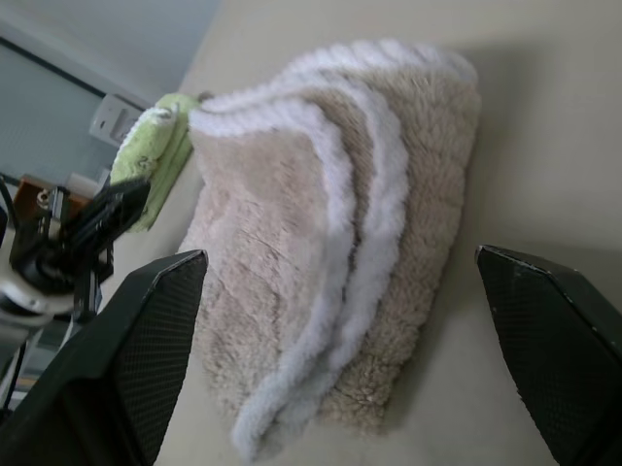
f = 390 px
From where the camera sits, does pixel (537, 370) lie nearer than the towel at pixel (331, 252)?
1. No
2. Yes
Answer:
2.
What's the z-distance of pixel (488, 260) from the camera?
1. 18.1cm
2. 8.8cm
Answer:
2.
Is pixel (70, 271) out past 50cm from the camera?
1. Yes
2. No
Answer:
2.
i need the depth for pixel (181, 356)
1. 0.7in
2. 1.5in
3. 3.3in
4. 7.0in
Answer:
3.
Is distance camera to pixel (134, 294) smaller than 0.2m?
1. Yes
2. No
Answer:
1.
